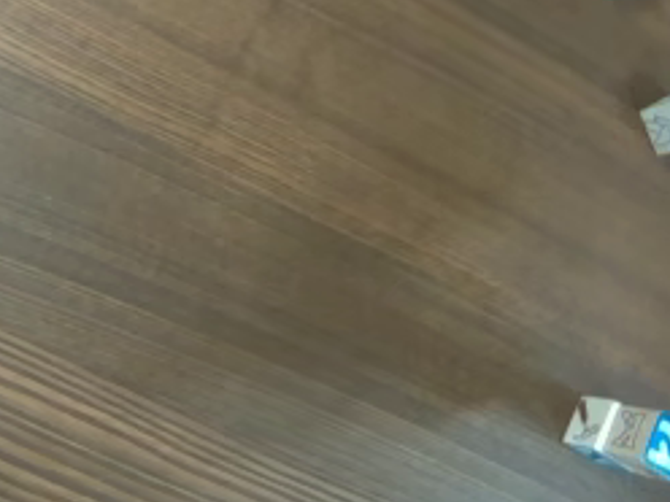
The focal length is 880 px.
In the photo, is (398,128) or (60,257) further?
(398,128)

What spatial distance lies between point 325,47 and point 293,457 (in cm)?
22.0

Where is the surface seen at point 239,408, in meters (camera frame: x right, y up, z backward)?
(-0.050, -0.081, -0.445)

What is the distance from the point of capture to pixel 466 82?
516 mm

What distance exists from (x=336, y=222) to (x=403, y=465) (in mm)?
136

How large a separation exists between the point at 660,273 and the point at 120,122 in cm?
33.9

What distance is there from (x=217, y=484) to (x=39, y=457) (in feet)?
0.29

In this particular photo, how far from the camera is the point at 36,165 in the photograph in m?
0.41

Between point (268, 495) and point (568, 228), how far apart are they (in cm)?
23.6

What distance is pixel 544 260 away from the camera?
0.53 m

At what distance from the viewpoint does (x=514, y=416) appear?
20.09 inches

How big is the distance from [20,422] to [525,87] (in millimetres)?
341

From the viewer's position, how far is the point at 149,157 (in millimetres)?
437

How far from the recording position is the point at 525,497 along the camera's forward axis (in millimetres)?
509

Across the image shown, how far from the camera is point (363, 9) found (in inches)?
19.45

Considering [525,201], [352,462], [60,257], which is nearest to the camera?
[60,257]

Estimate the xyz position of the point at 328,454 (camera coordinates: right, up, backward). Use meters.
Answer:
(-0.005, -0.107, -0.463)

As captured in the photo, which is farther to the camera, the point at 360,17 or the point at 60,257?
the point at 360,17

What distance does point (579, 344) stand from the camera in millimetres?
532

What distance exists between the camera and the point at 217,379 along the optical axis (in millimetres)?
442

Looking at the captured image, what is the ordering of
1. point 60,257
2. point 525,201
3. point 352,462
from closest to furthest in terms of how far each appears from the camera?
point 60,257, point 352,462, point 525,201

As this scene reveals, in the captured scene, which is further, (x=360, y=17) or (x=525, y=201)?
(x=525, y=201)

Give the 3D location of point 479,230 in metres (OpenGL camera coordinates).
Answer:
(0.080, 0.011, -0.512)
